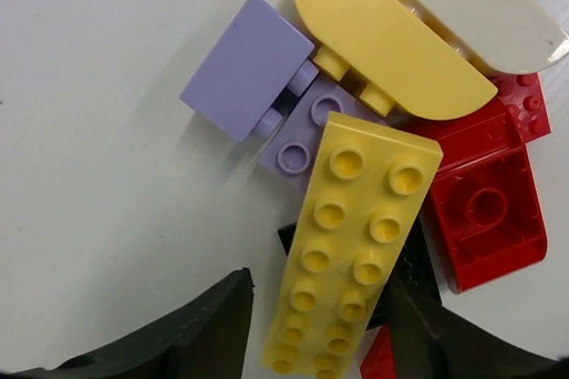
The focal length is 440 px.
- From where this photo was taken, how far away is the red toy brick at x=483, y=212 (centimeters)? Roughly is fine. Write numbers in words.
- Fourteen centimetres.
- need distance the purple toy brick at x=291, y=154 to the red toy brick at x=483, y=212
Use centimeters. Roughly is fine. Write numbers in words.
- Six centimetres.
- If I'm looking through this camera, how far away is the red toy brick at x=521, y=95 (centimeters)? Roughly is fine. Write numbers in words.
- Fourteen centimetres.
